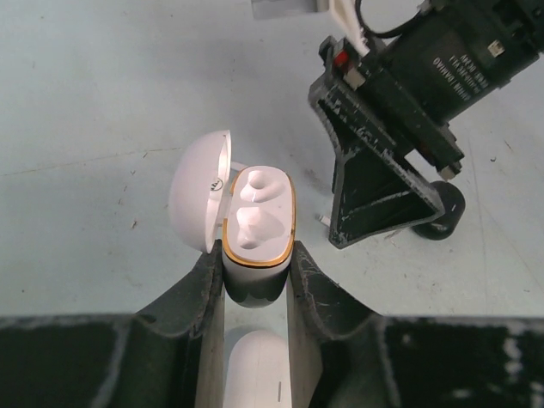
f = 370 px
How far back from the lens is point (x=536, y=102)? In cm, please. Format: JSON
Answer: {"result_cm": 53.2}
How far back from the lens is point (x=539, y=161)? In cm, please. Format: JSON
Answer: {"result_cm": 44.7}
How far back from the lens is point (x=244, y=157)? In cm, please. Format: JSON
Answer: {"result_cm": 31.3}
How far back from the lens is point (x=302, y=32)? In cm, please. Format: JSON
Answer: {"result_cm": 45.3}
